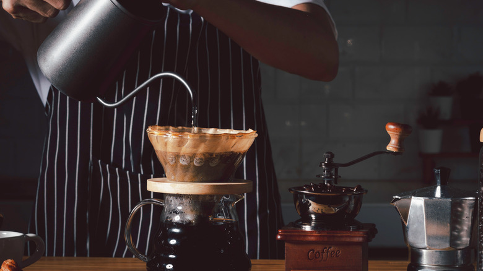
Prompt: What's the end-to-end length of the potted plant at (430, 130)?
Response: My estimate is 14.1 cm.

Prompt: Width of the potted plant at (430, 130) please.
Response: My estimate is 7.1 cm.

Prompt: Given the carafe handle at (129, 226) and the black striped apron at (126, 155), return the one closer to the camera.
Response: Going with the carafe handle.

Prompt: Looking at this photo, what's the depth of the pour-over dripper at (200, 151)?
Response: Roughly 90.8 cm.

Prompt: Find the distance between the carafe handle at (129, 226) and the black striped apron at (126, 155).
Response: Roughly 38.6 cm in a straight line.

